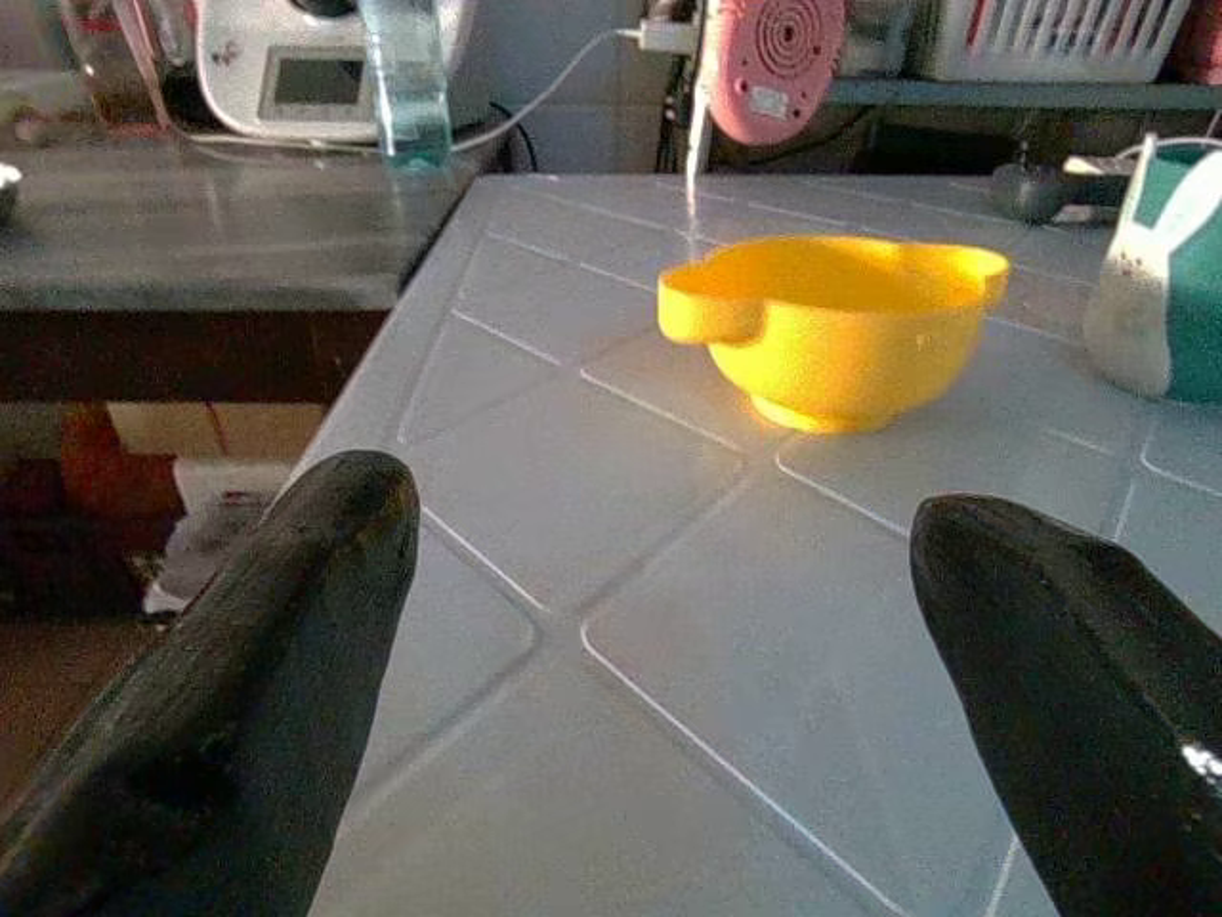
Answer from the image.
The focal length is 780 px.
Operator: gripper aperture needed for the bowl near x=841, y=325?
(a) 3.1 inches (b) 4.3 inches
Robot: (b)
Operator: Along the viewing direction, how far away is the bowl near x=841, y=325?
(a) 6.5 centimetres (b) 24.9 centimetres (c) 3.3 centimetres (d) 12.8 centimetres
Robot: (b)
